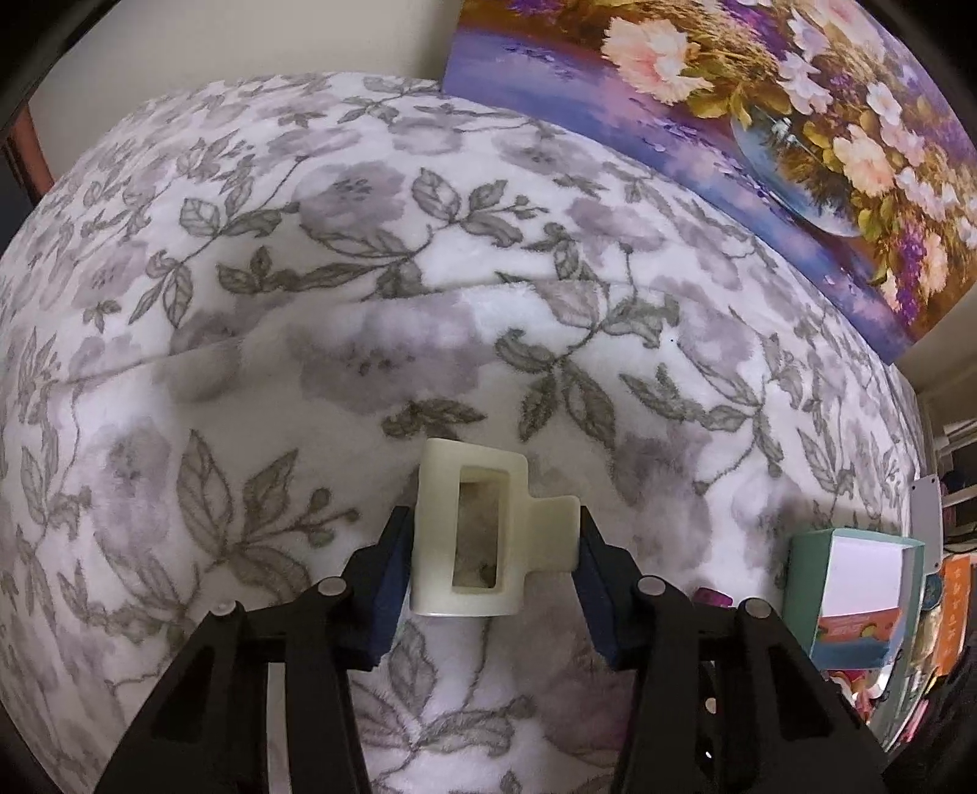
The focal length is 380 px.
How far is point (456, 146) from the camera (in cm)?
19.8
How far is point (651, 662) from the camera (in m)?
0.05
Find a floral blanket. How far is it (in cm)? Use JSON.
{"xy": [283, 282], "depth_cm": 14.6}
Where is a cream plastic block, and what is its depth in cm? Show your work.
Position in the image: (537, 530)
Endpoints: (414, 526), (579, 535)
Apparent size = √((579 - 414)² + (535 - 526)²) = 165 px
Real size ≈ 4.6 cm
Distance = focal length · real size / apparent size = 380 · 4.6 / 165 = 10.6 cm
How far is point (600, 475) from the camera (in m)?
0.14
